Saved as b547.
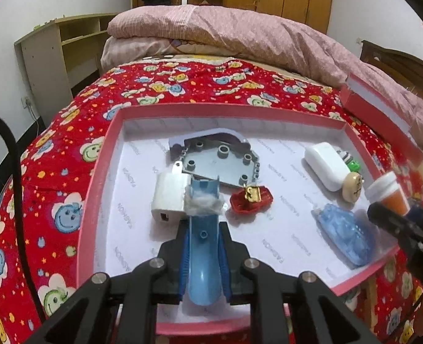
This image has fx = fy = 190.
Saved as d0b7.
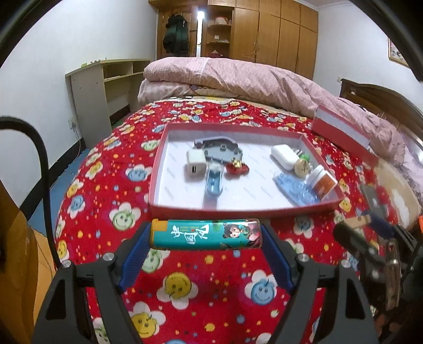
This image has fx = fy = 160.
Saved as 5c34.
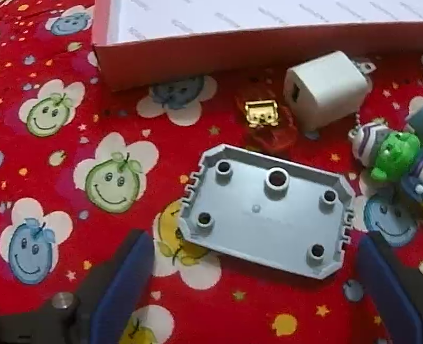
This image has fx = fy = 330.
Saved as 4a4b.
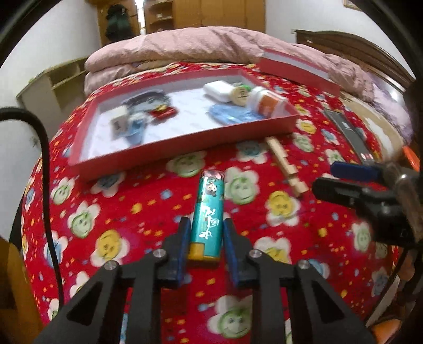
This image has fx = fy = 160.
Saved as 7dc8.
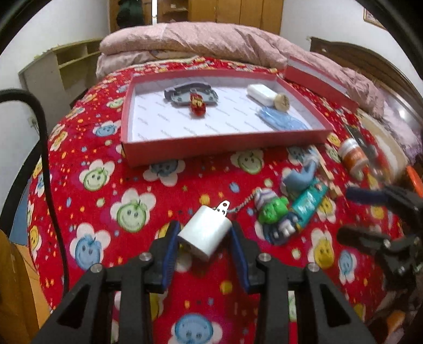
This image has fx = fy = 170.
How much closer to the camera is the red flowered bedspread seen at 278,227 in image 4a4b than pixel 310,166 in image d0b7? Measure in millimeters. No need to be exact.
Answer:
135 millimetres
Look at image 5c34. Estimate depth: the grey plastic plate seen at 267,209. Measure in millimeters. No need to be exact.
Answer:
127 millimetres
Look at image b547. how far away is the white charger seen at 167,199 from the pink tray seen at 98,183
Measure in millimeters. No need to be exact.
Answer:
52 millimetres
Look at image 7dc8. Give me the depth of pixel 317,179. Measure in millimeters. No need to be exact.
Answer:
157 millimetres
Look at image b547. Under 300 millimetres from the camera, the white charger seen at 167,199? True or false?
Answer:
true
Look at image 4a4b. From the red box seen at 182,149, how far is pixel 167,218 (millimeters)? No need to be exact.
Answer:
70 millimetres
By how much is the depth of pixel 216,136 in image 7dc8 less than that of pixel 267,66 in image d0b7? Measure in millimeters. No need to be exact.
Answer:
553 millimetres
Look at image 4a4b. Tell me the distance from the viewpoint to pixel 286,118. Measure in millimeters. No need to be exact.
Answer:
166 millimetres
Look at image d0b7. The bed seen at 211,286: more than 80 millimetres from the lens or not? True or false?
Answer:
true
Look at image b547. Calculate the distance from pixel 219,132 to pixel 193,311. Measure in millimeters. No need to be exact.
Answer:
143 millimetres
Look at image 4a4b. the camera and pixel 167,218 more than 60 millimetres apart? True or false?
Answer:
true
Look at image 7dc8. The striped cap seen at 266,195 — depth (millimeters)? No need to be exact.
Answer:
132 millimetres
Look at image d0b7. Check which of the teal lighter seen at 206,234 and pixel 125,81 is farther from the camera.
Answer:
pixel 125,81
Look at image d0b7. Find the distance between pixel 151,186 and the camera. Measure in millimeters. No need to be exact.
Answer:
173 millimetres
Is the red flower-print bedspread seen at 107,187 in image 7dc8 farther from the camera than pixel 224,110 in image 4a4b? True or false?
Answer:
false
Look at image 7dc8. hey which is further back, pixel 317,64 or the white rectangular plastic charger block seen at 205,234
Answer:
pixel 317,64
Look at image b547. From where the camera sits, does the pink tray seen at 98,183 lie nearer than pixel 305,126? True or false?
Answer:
true
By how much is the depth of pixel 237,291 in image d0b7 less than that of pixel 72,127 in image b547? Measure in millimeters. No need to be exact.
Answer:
49 millimetres
